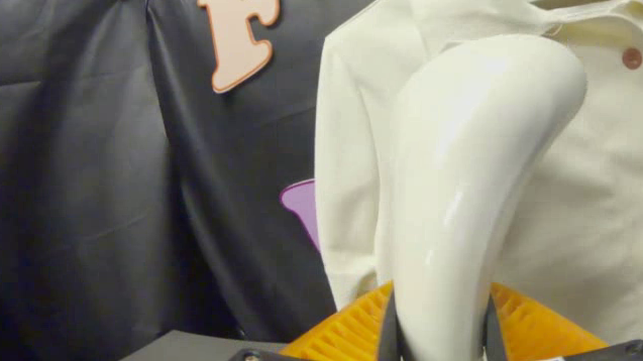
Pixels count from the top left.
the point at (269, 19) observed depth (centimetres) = 59
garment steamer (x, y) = (462, 190)
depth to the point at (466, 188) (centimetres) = 9
